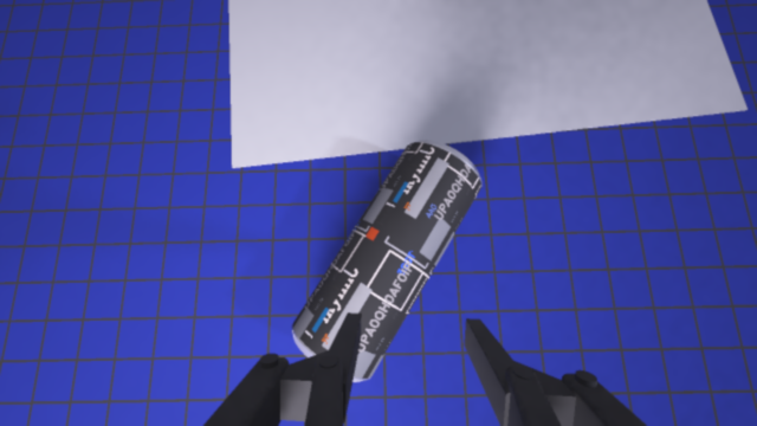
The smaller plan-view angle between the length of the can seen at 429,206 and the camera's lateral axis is 58 deg.
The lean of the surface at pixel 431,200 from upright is 81 deg.
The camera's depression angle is 79 deg.
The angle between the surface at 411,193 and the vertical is 75 deg.
